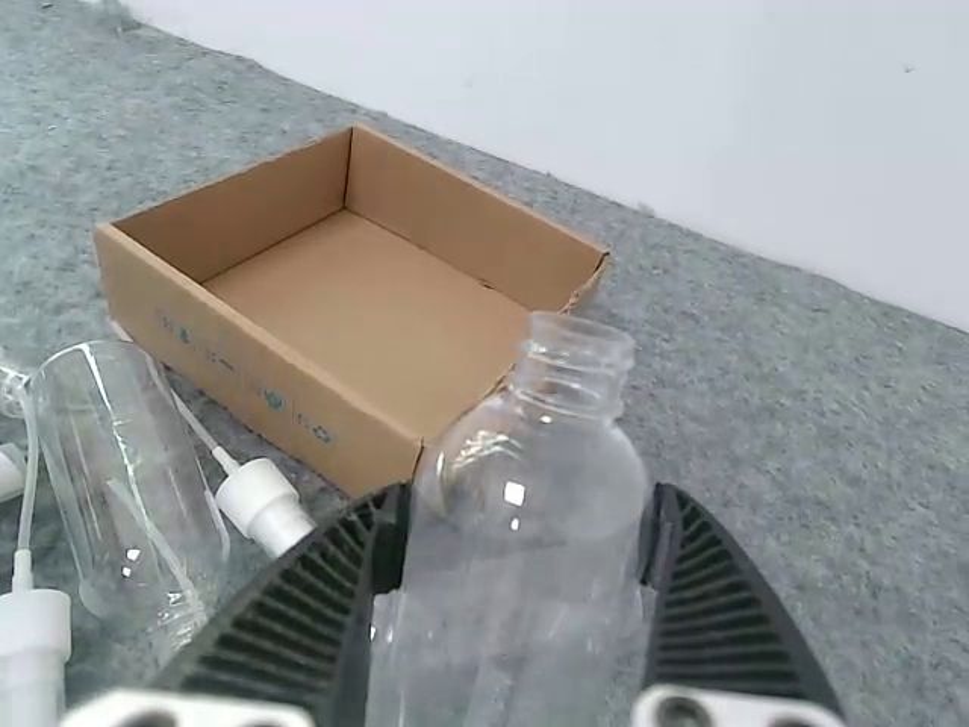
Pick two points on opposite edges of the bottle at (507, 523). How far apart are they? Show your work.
Real size ≈ 4.0 cm
Edge pixels: (411, 515), (638, 535)
Size in the image = √((638 - 411)² + (535 - 515)²) = 228 px
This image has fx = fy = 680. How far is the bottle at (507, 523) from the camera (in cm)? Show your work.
Distance = focal length · real size / size in the image = 680 · 4.0 / 228 = 11.9 cm
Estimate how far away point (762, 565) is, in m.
0.278
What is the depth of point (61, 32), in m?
0.482
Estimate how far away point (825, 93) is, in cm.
39.7
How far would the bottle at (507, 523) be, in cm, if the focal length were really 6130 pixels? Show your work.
Distance = focal length · real size / size in the image = 6130 · 4.0 / 228 = 107.5 cm
